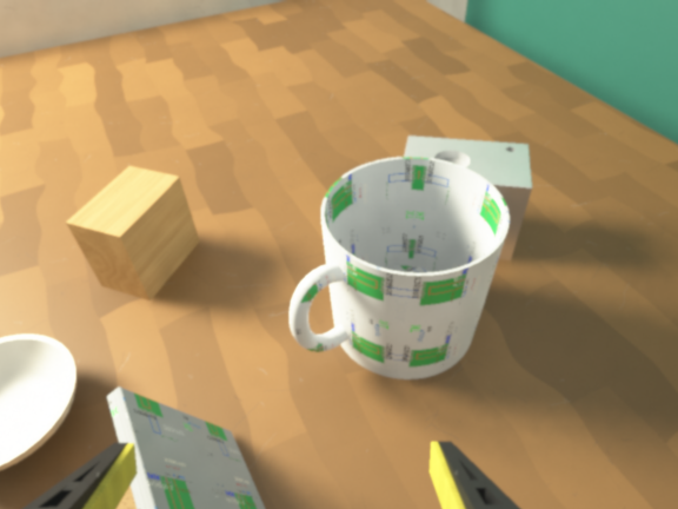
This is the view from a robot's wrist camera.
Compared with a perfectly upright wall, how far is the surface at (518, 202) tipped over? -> 0 deg
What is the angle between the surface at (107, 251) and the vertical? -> 0 deg
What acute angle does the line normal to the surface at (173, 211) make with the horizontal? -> 0 deg
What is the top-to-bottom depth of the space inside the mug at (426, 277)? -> 8.6 cm
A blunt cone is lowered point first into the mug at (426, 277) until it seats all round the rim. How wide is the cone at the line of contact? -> 9.4 cm
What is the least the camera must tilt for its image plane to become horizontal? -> 46 deg
